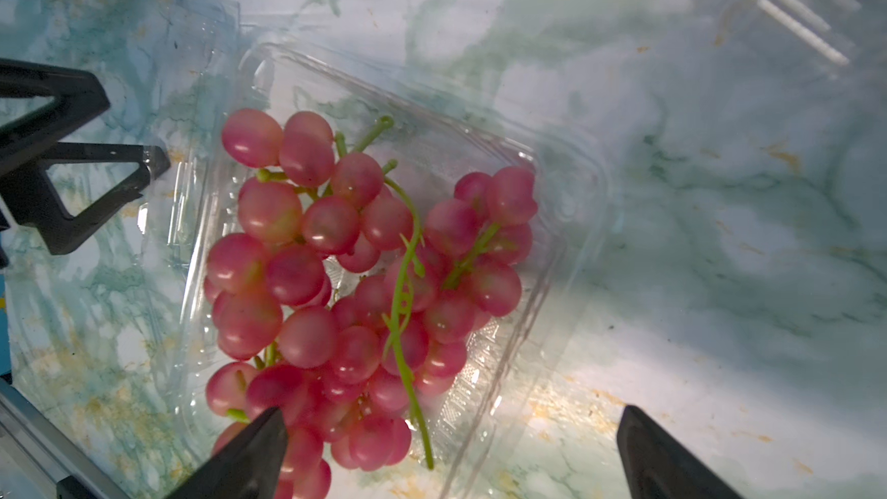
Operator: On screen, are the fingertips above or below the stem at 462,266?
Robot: below
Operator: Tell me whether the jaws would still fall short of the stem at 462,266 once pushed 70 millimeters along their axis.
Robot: nope
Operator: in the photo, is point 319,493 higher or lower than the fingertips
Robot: lower
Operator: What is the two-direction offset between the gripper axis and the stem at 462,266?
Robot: right 6 millimeters; up 24 millimeters
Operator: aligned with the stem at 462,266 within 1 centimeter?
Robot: nope
